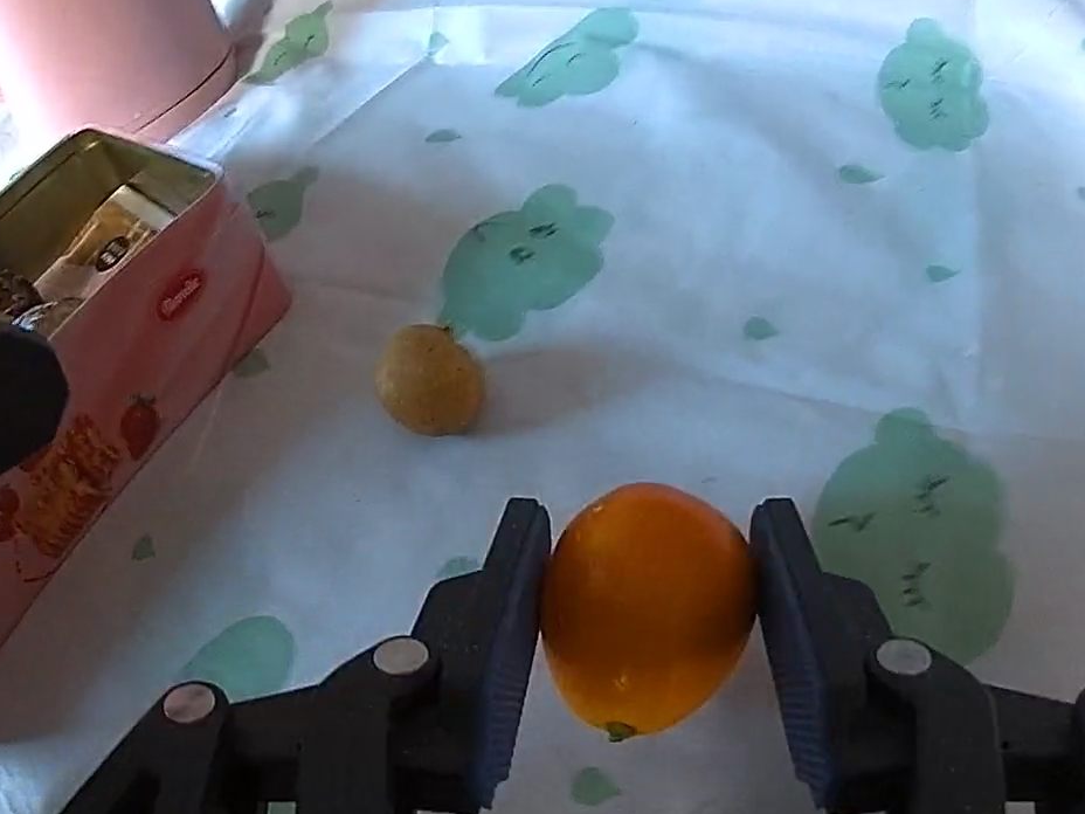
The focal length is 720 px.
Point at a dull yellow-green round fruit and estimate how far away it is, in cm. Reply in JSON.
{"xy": [432, 386], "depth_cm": 15.2}
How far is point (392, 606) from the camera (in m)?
0.13
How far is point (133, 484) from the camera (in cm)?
15.8
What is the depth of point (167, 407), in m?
0.17
